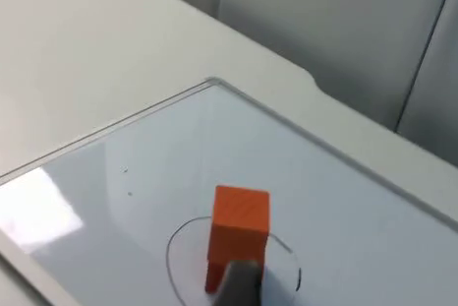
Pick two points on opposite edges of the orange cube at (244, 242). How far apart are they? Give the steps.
Physical size ≈ 4.7 cm
Endpoints: (209, 238), (265, 245)
Size in pixels = sqrt((265 - 209)^2 + (245 - 238)^2) = 56 px
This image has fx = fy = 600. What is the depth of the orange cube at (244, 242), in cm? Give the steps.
Distance = focal length * physical size / size in pixels = 600 * 4.7 / 56 = 50.4 cm
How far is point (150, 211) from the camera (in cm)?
62.7
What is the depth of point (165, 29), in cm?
96.1
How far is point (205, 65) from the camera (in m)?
0.890
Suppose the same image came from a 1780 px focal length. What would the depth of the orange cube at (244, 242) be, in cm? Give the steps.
Distance = focal length * physical size / size in pixels = 1780 * 4.7 / 56 = 149.4 cm
